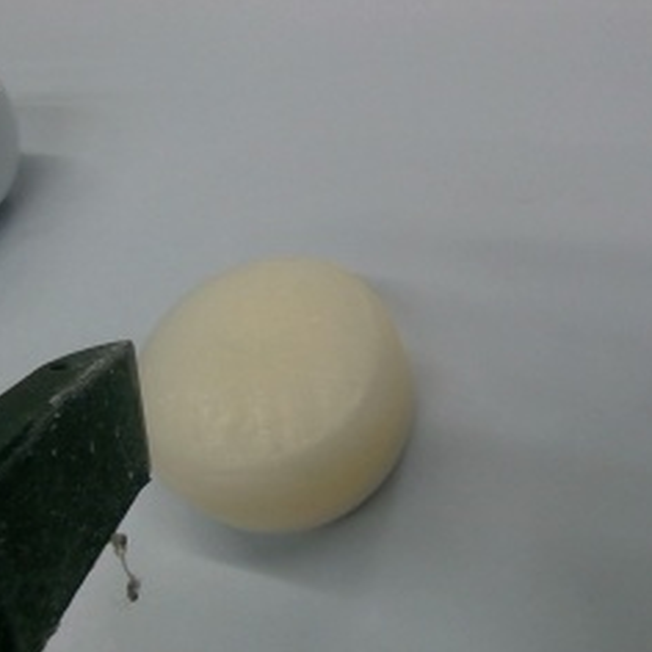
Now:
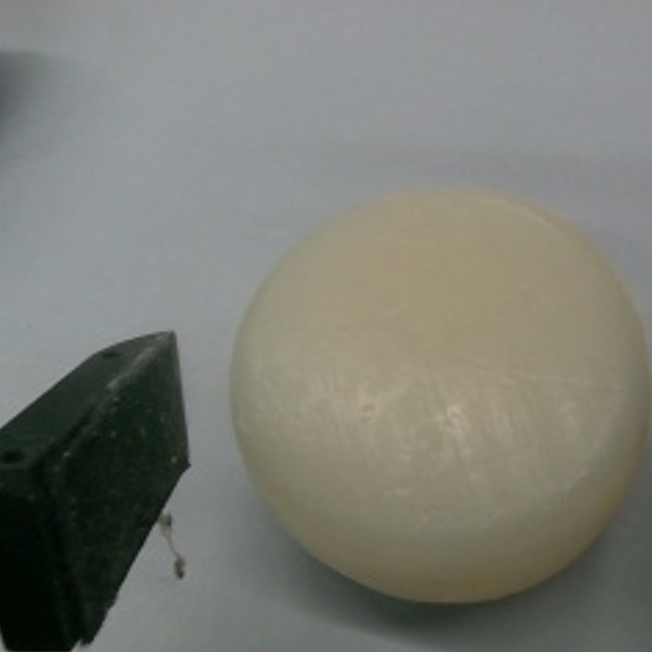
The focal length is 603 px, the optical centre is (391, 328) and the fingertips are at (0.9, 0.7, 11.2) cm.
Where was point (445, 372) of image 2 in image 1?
[257, 372]
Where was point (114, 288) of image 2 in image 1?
[88, 329]
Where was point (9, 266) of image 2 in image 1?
[16, 313]
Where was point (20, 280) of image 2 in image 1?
[23, 323]
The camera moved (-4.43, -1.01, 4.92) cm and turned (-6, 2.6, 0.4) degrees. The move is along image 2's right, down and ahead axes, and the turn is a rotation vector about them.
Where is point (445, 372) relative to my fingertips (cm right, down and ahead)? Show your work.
In image 1: (257, 372)
Lens distortion: small
Without the rotation = (257, 372) rotated by (6, -2.6, -0.4) degrees = (228, 310)
Shift in x = 228 - 445 = -217 px
Pixels from centre = 228 - 391 = -163 px
Depth = (focal length * move right - pixels from centre * move ahead) / shift = (603 * (-4.43) - (-163) * 4.92) / (-217) = (-2671.29 - (-801.96)) / (-217) = -1869.33 / (-217) = 8.6 cm
Right of the camera = (x - centre x) * depth / focal length = (445 - 391) * 8.6 / 603 = 0.8 cm
Down from the camera = (y - centre y) * depth / focal length = (372 - 328) * 8.6 / 603 = 0.6 cm
From the fingertips = (right, down, depth) - fingertips = (0.8, 0.6, 8.6) - (0.9, 0.7, 11.2) = (-0.1, -0.1, -2.6) cm
Between the fingers? yes
